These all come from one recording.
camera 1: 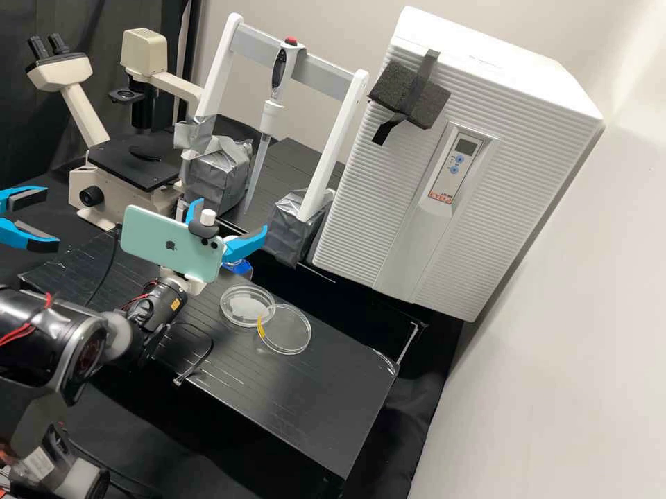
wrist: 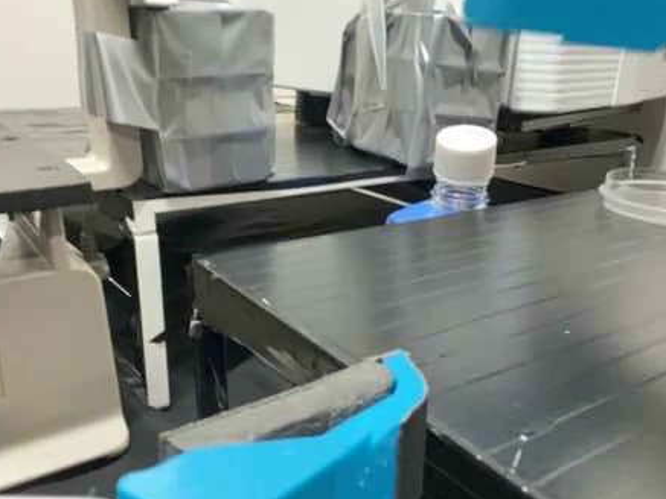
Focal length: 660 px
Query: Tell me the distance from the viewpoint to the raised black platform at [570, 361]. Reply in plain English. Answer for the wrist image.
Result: From where the picture was taken, the raised black platform at [570, 361] is about 225 millimetres away.
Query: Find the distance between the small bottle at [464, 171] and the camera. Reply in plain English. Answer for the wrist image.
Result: The small bottle at [464, 171] appears at a camera distance of 433 millimetres.
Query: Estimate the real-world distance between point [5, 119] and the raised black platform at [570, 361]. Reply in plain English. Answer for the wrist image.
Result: The segment joining point [5, 119] and the raised black platform at [570, 361] has a length of 709 millimetres.
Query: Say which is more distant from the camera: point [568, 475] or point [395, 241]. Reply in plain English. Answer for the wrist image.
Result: Seen from the camera, of point [568, 475] and point [395, 241] the further one is point [395, 241].
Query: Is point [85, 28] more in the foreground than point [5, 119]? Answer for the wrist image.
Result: yes
